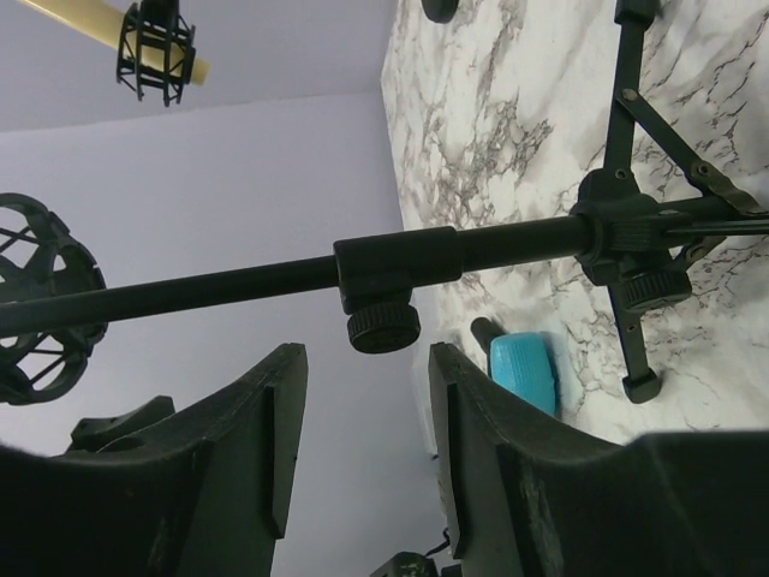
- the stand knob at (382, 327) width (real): 2.1 cm
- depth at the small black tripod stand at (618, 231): 15.3 cm
